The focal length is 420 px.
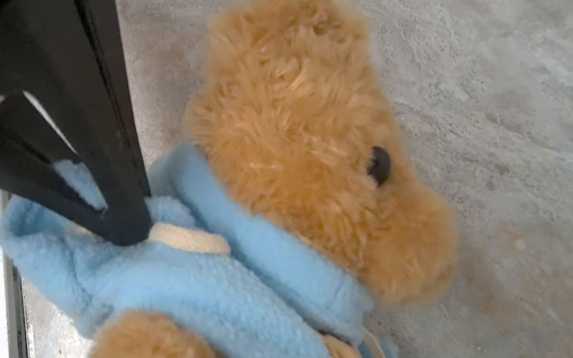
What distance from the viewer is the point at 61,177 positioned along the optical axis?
0.117 m

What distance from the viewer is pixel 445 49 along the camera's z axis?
33.9cm

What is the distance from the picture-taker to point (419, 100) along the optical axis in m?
0.317

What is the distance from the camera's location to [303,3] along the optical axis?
15.4 cm

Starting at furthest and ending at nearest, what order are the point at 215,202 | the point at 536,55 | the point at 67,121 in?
the point at 536,55 > the point at 215,202 > the point at 67,121

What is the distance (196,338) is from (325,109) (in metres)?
0.081

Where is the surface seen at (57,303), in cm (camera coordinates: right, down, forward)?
(-7.2, 3.7, 11.8)

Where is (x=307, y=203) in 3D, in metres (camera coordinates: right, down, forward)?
(0.005, 0.008, 0.137)

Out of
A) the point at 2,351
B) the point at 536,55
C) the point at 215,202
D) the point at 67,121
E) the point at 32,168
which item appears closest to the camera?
the point at 67,121

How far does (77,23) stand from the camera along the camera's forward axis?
3.59 inches

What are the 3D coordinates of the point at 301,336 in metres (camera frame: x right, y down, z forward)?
(0.002, 0.041, 0.121)

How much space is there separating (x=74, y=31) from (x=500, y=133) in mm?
281

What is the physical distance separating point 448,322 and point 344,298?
13.2 cm

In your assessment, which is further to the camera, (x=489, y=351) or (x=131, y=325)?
(x=489, y=351)

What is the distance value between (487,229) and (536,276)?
0.098ft

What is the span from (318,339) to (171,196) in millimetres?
63

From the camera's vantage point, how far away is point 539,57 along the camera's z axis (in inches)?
13.37

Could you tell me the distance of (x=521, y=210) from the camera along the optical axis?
288 millimetres

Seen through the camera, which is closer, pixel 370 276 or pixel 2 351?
pixel 370 276

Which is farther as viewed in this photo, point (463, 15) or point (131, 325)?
point (463, 15)

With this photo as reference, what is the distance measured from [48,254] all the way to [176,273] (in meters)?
0.044

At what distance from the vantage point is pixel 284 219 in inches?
5.32

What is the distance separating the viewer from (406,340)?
0.811 ft
